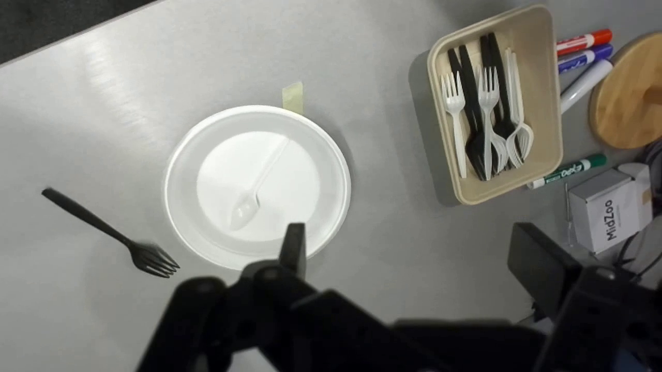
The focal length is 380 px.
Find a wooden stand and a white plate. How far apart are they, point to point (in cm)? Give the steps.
Wooden stand: pixel (628, 98), depth ≈ 51.6 cm
White plate: pixel (302, 201), depth ≈ 49.5 cm
Offset across the image ≈ 46.3 cm
Depth offset = 51.6 - 49.5 = 2.1 cm
Straight-line distance = √(offset across the image² + depth offset²) = √(46.3² + 2.1²) = 46.3 cm
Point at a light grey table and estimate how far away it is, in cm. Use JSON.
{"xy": [377, 119], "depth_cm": 47.4}
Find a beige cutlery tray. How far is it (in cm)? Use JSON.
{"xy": [538, 171], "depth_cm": 50.2}
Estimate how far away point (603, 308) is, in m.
0.09
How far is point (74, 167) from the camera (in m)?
0.43
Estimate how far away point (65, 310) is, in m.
0.50
